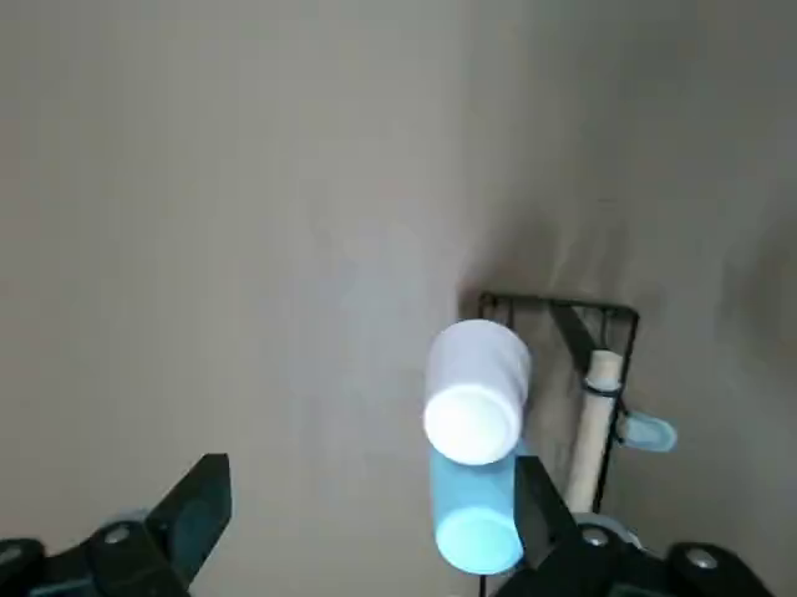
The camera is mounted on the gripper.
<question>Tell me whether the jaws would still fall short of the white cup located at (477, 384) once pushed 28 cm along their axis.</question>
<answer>no</answer>
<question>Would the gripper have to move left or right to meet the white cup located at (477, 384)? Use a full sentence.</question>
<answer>Relative to my fingers, the white cup located at (477, 384) is on my right.</answer>
